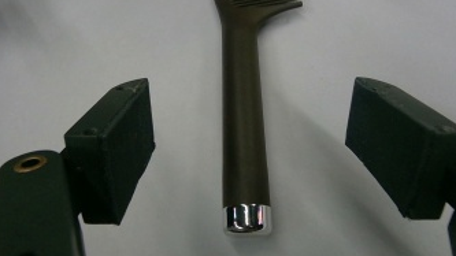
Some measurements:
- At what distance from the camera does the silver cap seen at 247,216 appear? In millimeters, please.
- about 109 millimeters
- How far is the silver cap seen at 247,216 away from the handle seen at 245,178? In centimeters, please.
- about 1.4 centimeters
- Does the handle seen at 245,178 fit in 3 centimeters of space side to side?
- yes
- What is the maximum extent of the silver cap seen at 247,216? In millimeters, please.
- about 17 millimeters
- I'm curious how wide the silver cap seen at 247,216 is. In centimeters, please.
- about 1.1 centimeters
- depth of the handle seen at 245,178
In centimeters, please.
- about 11.5 centimeters
